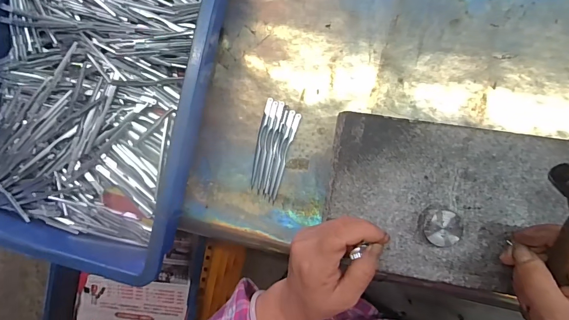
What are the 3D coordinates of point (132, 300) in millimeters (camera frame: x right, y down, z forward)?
(-312, 288, 732)

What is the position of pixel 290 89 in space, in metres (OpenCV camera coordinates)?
(0.007, -0.083, 0.418)

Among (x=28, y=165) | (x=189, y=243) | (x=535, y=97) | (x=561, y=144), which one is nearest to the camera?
(x=561, y=144)

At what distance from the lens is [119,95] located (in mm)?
415

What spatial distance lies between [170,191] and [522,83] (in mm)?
391

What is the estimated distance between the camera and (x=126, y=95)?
0.41 m

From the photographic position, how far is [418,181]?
0.35 m

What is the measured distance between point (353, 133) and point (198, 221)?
8.45 inches

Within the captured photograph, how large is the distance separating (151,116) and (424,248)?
33.6 cm

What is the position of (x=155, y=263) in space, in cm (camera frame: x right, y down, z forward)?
(-13.0, 10.4, 35.9)

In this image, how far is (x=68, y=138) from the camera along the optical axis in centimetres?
42.2

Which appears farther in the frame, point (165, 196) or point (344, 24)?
point (344, 24)

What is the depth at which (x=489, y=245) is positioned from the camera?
0.34 m

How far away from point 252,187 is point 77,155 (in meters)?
0.21

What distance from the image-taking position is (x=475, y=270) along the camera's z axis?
34.2 centimetres

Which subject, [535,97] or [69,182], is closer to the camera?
[535,97]

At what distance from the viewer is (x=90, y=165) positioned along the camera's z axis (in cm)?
42.6

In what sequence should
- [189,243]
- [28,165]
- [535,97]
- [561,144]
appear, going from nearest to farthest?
1. [561,144]
2. [535,97]
3. [28,165]
4. [189,243]

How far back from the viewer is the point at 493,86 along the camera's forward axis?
38.6 centimetres

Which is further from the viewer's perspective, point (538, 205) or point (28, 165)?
point (28, 165)

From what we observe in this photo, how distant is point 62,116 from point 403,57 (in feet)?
1.31

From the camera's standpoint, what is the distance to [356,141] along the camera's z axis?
1.153ft

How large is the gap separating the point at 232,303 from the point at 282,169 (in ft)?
0.53
